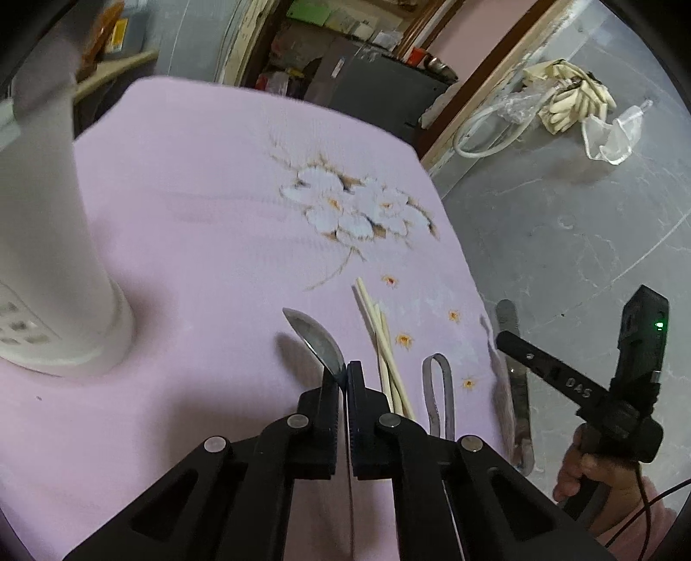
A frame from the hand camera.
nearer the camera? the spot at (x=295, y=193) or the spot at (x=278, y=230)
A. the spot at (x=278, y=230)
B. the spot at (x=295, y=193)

A

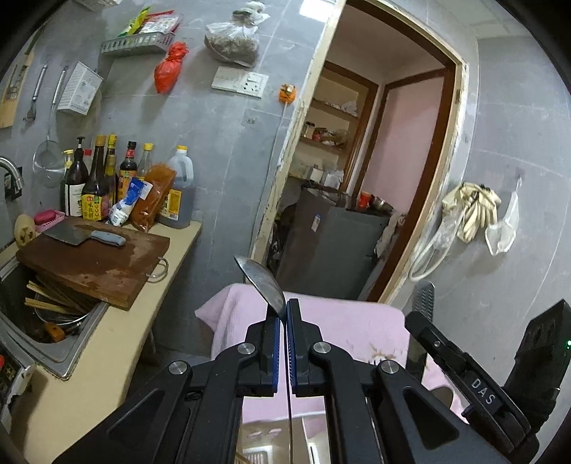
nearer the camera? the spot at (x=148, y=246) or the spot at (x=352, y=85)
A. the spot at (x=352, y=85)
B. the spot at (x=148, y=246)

B

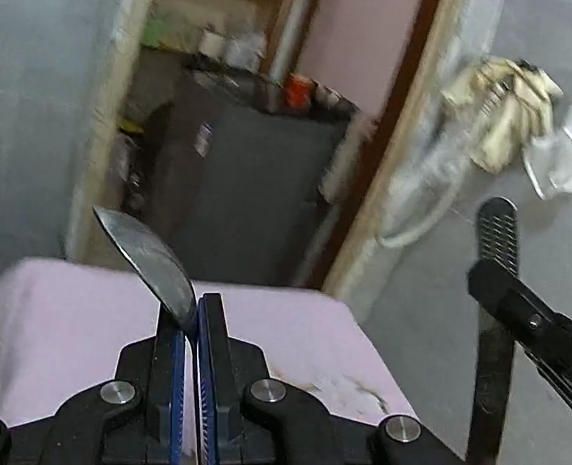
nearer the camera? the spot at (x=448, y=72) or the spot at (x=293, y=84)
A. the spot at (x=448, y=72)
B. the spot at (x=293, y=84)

A

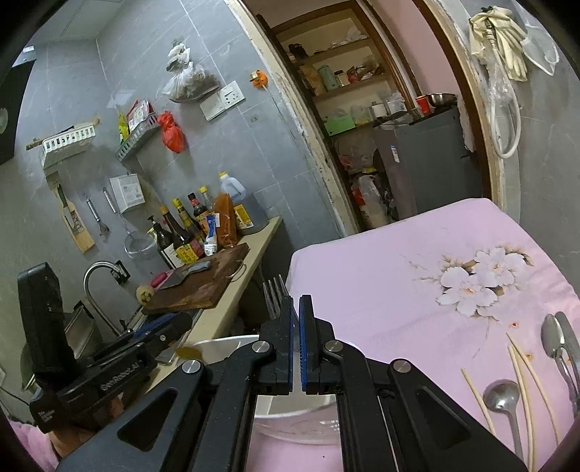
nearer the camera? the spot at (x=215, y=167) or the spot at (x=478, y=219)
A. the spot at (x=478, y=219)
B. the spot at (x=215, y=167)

A

